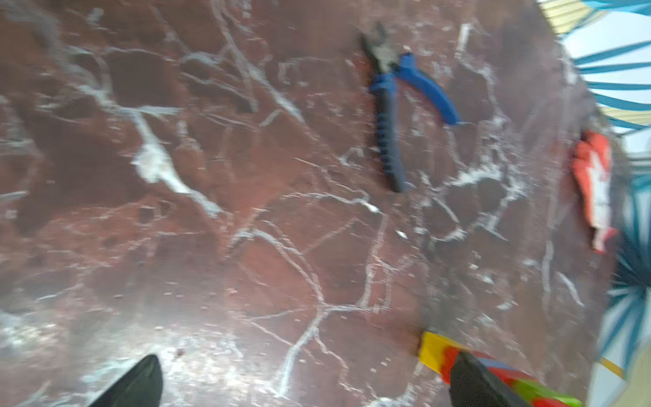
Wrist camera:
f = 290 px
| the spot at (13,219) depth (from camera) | 158 mm |
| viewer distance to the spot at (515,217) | 459 mm |
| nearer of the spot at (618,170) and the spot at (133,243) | The spot at (133,243) |
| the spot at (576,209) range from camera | 574 mm |
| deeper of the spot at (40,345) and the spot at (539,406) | The spot at (539,406) |
